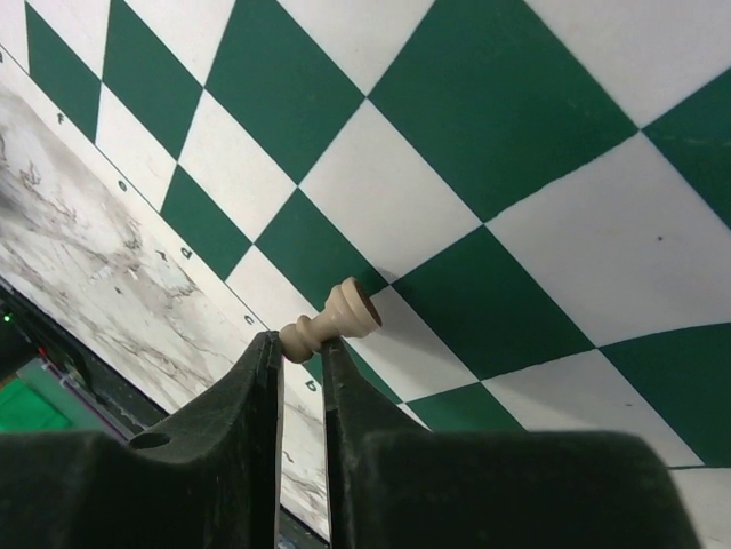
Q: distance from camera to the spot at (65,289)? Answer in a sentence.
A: As far as I can tell, the spot at (65,289) is 34.5 cm from the camera.
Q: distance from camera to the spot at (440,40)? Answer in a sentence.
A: As far as I can tell, the spot at (440,40) is 9.0 cm from the camera.
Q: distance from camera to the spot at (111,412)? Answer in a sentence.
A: As far as I can tell, the spot at (111,412) is 50.6 cm from the camera.
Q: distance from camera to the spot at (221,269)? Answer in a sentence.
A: As far as I can tell, the spot at (221,269) is 18.8 cm from the camera.
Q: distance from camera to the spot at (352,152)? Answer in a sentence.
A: As far as I can tell, the spot at (352,152) is 11.7 cm from the camera.
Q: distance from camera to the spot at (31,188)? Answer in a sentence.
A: As far as I can tell, the spot at (31,188) is 26.0 cm from the camera.
